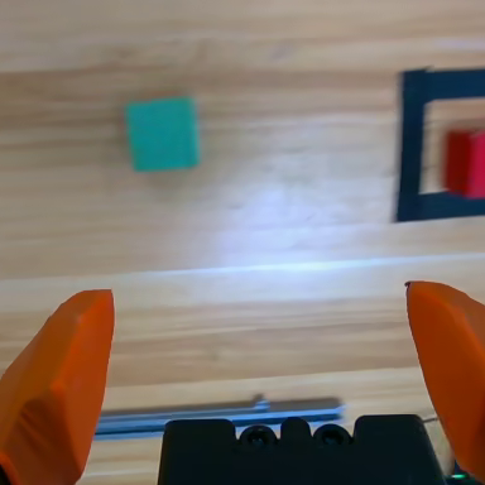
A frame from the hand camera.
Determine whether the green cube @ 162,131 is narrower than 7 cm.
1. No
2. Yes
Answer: 2
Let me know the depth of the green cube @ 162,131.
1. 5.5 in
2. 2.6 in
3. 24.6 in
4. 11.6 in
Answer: 4
